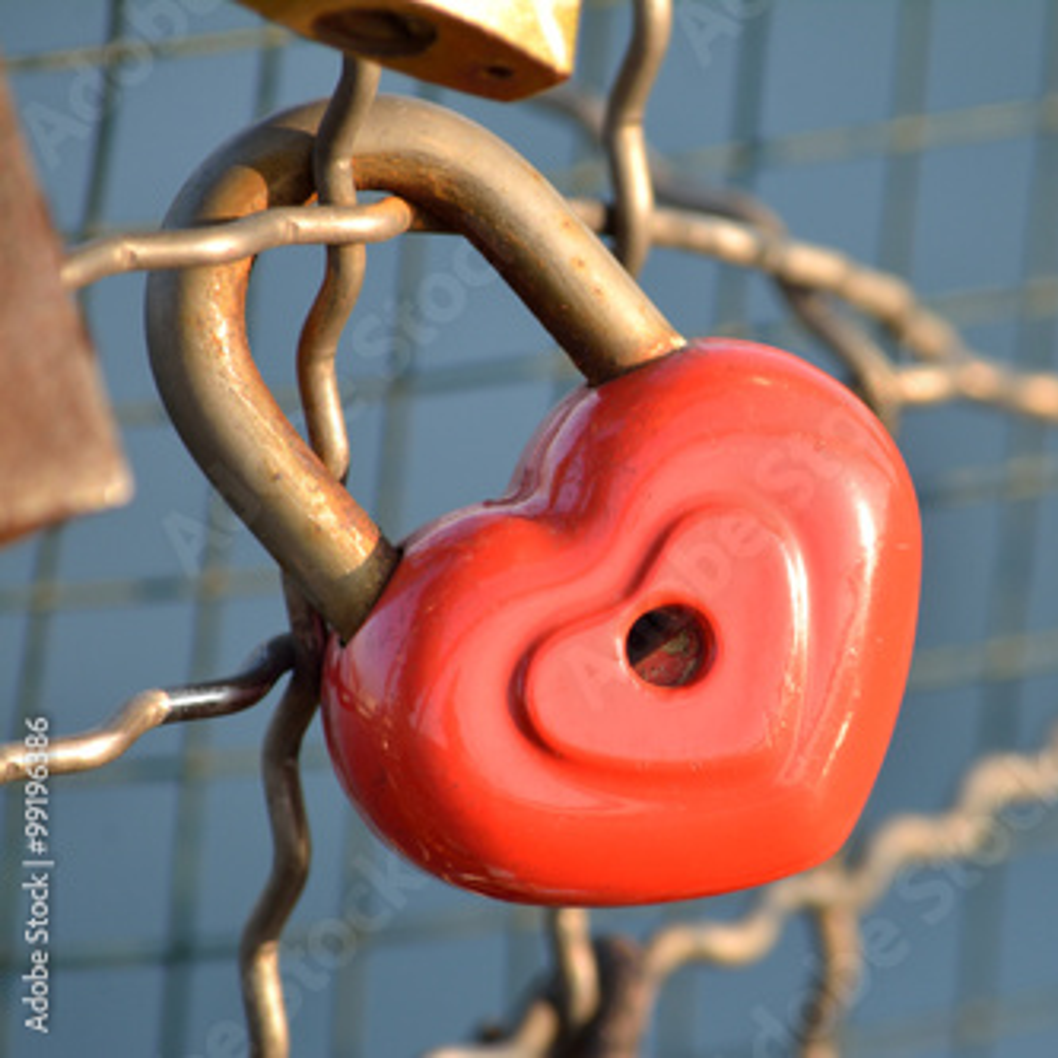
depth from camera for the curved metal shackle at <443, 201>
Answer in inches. 8 inches.
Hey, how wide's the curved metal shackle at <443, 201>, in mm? 29 millimetres.
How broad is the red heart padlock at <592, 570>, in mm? 40 millimetres.
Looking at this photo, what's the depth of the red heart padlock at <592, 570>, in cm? 20 centimetres.
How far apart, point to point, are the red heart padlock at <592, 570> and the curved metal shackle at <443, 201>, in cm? 3 centimetres.
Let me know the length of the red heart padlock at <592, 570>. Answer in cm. 6 centimetres.
